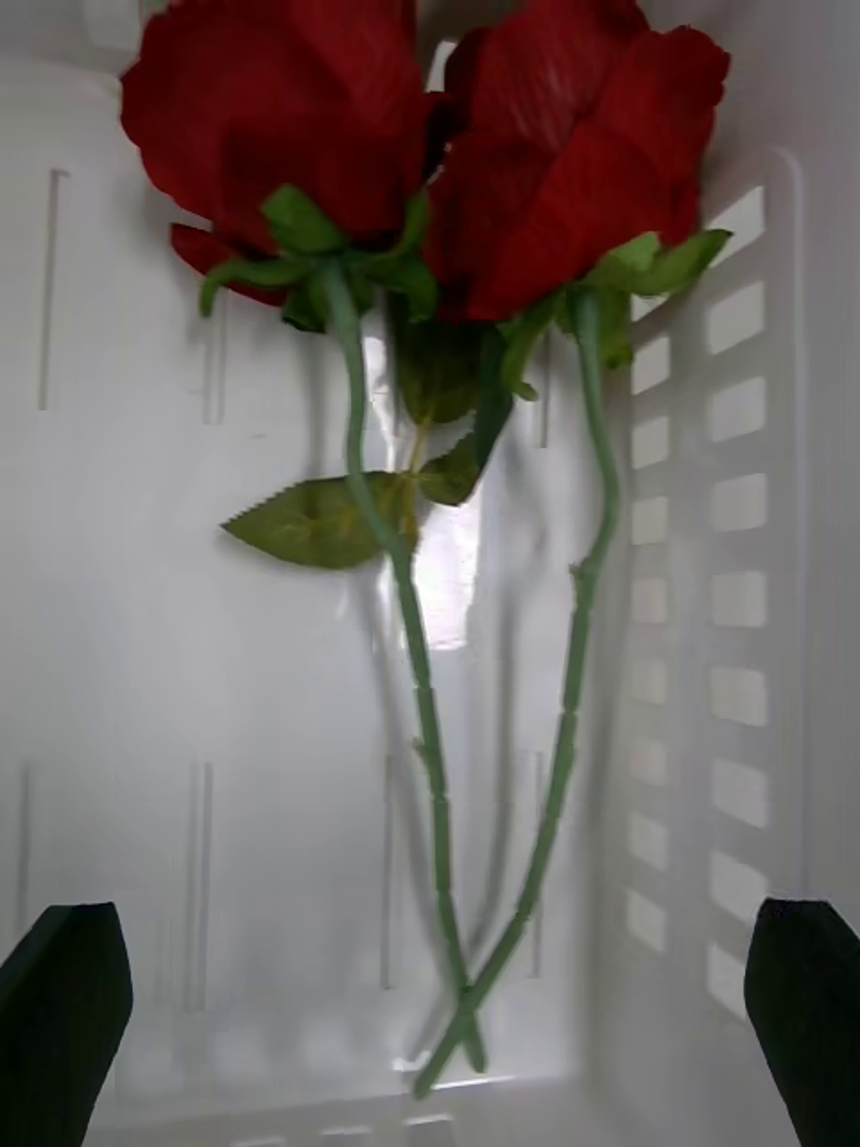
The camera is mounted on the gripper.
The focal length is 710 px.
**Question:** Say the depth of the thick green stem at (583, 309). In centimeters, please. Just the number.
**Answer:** 18.8

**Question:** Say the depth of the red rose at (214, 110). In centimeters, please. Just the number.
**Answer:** 16.3

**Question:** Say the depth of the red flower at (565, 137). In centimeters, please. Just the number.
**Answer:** 15.8

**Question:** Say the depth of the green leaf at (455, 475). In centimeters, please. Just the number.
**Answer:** 21.1

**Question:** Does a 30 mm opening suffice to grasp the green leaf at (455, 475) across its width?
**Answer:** Yes.

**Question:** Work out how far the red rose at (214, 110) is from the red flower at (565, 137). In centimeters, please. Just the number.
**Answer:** 8.2

